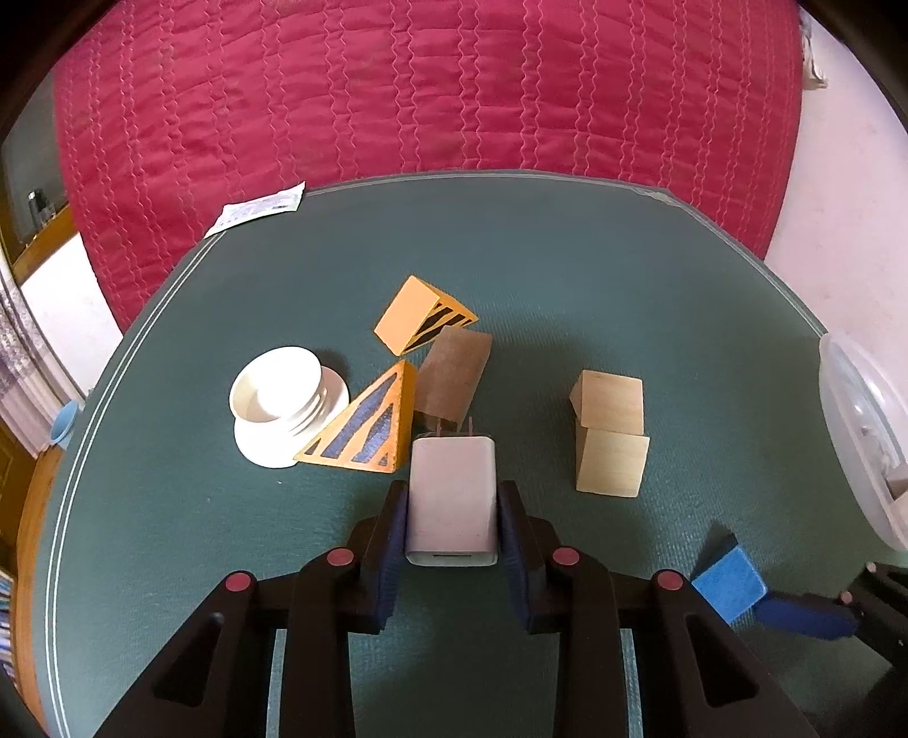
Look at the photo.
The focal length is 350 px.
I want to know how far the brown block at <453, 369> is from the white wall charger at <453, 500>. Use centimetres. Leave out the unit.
7.2
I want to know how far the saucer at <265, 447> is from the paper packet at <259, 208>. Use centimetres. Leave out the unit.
42.9
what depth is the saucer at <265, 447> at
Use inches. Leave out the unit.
5.6
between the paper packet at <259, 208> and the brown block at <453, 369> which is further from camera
paper packet
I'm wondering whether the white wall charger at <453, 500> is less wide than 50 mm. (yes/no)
Yes
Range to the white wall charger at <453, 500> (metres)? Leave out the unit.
0.110
